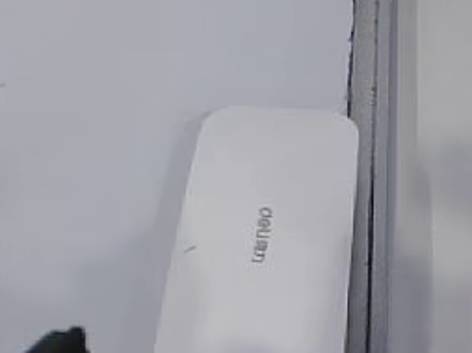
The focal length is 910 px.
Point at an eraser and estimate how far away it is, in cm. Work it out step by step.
Location: (261, 270)
Endpoints: (170, 267), (348, 283)
Apparent size = sqrt((348 - 170)^2 + (283 - 267)^2) = 179 px
True size ≈ 6.1 cm
Distance = focal length * true size / apparent size = 910 * 6.1 / 179 = 31.0 cm
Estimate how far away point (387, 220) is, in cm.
36.2
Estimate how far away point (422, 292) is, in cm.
35.0
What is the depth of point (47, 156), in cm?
38.4
